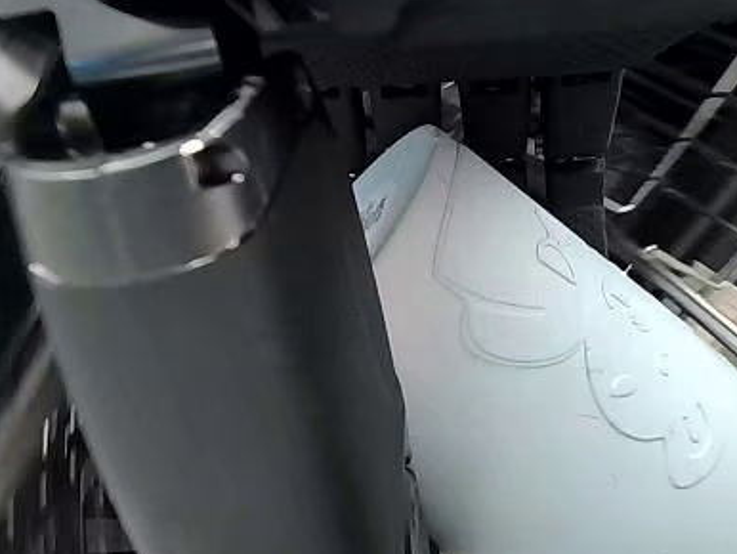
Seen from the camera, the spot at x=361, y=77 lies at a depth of 89 mm.
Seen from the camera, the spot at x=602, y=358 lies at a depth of 101 mm.
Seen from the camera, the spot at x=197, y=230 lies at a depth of 52 mm.
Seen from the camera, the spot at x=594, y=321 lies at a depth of 101 mm.
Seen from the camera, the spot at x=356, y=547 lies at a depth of 75 mm.
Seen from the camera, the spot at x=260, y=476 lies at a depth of 65 mm.
